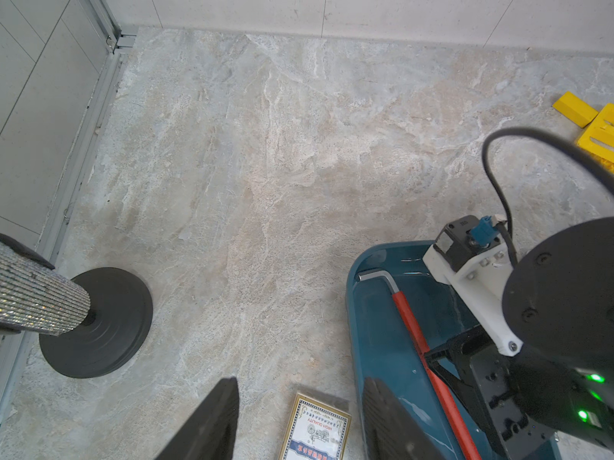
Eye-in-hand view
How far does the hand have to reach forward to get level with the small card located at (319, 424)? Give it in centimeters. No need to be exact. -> 9 cm.
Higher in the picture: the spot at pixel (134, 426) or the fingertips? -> The fingertips.
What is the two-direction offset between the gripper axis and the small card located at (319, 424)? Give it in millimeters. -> Right by 15 mm, down by 177 mm.
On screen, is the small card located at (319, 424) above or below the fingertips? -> Below.
